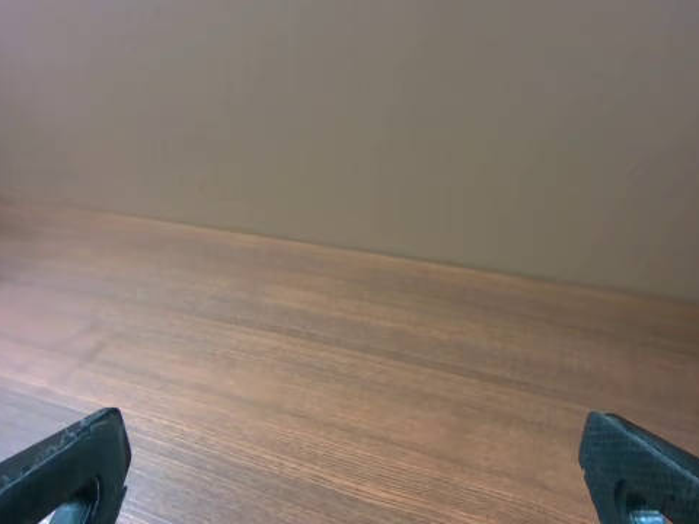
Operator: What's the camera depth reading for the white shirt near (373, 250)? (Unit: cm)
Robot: Can't see any white shirt
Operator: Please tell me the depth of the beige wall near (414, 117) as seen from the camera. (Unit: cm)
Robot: 56.5 cm
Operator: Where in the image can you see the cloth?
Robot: Not in view
